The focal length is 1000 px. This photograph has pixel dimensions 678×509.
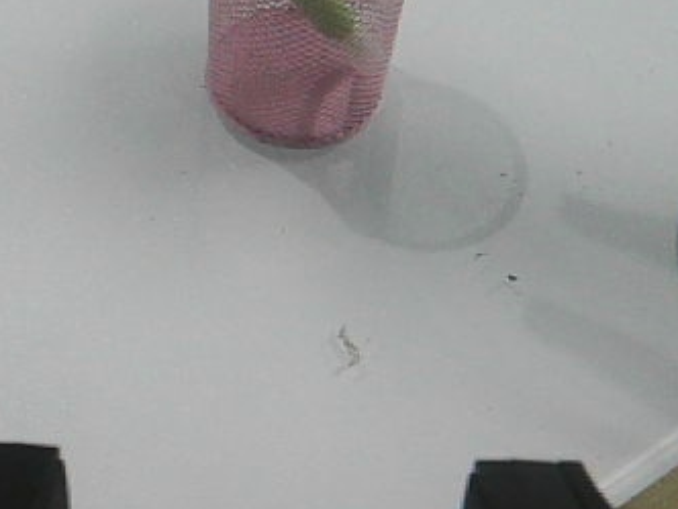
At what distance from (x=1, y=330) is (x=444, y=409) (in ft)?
0.56

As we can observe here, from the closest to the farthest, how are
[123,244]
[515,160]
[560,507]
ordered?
[560,507] < [123,244] < [515,160]

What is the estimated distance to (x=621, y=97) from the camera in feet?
1.56

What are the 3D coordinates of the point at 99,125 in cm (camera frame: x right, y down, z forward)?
(-10.4, -5.6, 43.3)

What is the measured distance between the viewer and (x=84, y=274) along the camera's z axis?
1.287ft

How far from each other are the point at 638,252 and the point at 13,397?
25.8 centimetres

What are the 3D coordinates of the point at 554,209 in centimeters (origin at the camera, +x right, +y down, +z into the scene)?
(9.1, -1.9, 43.6)

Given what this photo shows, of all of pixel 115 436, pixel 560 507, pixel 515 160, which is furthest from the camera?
pixel 515 160

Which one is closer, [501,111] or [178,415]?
[178,415]

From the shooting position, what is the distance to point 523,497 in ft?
0.35

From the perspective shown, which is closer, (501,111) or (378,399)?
(378,399)

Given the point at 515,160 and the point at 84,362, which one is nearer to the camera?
the point at 84,362

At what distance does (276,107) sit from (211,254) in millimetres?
69

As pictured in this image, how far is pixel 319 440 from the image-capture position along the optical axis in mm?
365

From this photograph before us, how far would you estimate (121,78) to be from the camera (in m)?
0.45

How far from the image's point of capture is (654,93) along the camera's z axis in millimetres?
480

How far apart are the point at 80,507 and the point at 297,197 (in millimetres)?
157

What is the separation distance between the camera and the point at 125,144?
0.43 metres

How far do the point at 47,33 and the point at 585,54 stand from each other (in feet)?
0.82

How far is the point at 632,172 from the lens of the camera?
45.2 centimetres

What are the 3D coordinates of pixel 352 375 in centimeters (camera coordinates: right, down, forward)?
(0.5, 4.6, 38.2)

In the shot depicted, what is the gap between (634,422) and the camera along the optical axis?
38.5 centimetres

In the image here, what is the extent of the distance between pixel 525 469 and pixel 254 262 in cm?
29.7
